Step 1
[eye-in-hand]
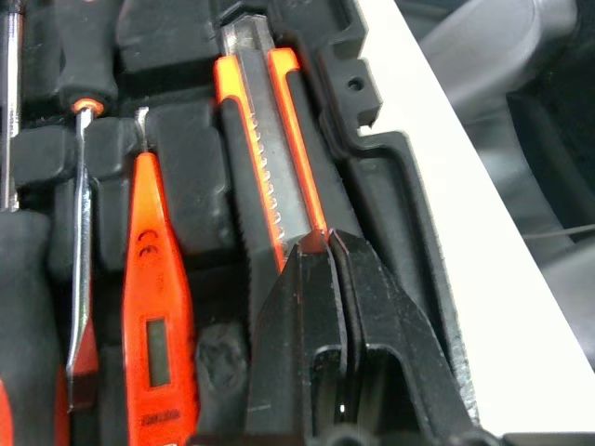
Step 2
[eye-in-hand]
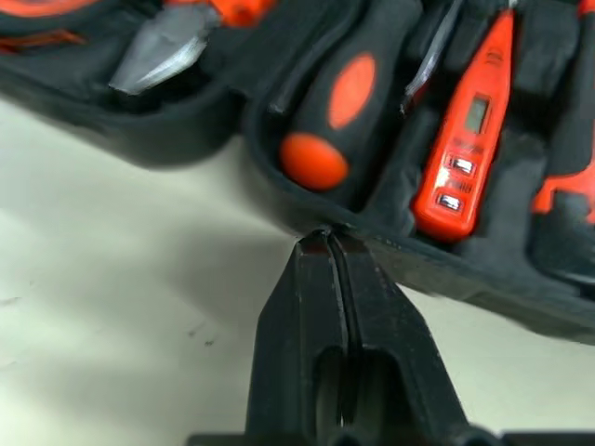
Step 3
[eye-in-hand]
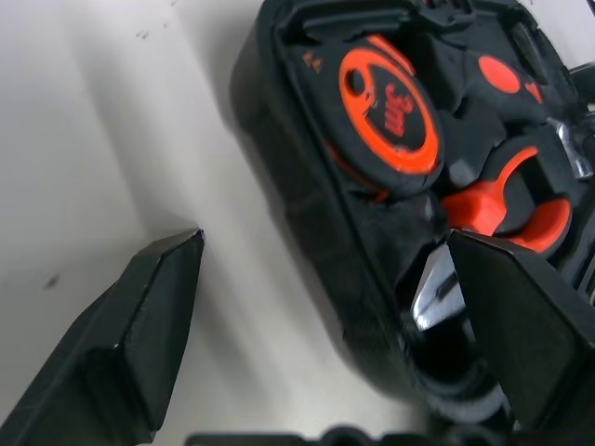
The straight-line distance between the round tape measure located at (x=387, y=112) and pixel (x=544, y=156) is 9.6cm.
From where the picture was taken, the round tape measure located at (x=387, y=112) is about 11.3cm away.
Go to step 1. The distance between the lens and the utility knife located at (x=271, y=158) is 11.2cm.
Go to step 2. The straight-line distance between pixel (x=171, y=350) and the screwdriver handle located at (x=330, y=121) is 7.8cm.
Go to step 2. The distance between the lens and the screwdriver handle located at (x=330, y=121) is 10.5cm.
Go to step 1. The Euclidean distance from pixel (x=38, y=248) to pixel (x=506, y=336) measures 13.5cm.
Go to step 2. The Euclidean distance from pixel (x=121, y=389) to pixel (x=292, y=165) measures 7.7cm.
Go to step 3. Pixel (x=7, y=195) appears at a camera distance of 7.8cm.
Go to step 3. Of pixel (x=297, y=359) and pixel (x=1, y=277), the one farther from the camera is pixel (x=297, y=359).
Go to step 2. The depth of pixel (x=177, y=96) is 12.3cm.
